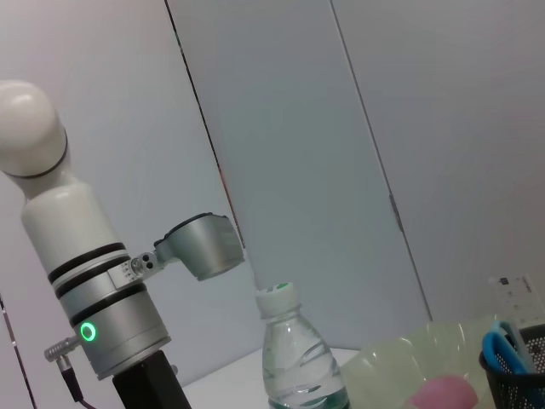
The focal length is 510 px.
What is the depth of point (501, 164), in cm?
50.5
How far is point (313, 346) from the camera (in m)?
0.387
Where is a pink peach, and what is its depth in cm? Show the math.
Position in the image: (444, 394)
Opposite edges: (416, 391), (475, 391)
Span in pixels = 475 - 416 = 59 px
Actual span: about 4.9 cm
Distance from the camera = focal length * actual span / span in pixels = 510 * 4.9 / 59 = 42.4 cm
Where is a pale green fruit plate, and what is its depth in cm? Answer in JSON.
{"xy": [391, 362], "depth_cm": 56.2}
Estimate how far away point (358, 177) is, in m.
0.666
